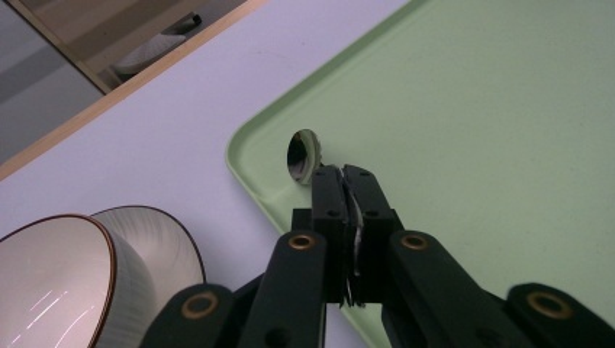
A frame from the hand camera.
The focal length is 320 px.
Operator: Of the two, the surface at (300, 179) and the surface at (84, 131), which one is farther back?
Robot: surface at (84, 131)
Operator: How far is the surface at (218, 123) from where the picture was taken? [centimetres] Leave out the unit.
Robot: 29
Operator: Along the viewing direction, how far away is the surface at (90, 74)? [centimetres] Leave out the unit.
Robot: 118
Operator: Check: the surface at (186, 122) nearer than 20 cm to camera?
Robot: no
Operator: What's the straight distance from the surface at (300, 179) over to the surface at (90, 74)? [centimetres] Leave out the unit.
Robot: 133
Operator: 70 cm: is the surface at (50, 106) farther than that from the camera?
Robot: yes
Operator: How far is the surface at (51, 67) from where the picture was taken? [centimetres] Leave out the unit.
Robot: 108
